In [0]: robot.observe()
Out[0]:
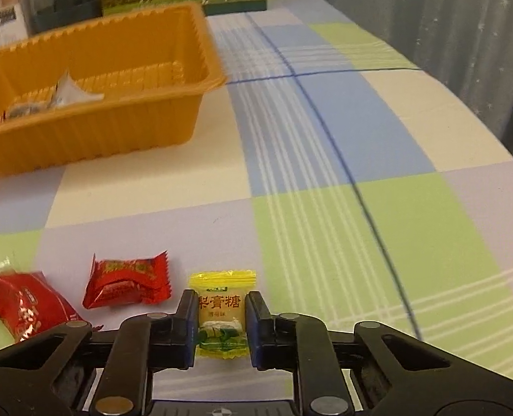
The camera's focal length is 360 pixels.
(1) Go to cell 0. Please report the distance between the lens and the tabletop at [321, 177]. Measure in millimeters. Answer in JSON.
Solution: {"value_mm": 260}
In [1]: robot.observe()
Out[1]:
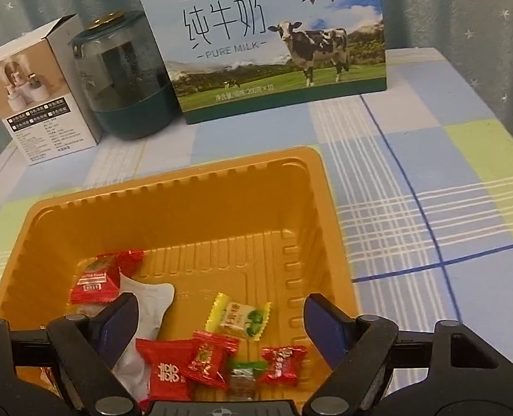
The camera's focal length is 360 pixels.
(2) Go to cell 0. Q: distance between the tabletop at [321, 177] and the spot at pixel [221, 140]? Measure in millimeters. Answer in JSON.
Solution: {"value_mm": 90}
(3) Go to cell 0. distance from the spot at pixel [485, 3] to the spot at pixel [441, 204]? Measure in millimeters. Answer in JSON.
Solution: {"value_mm": 955}
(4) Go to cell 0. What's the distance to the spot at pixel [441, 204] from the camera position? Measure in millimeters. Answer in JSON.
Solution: {"value_mm": 240}
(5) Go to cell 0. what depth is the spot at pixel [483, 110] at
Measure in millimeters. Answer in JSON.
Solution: {"value_mm": 988}
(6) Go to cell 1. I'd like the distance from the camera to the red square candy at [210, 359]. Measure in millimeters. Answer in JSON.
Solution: {"value_mm": 230}
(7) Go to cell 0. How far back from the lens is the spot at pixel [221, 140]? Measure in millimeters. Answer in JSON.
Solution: {"value_mm": 296}
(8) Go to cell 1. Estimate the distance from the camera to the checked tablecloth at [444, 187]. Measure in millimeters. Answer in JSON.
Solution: {"value_mm": 320}
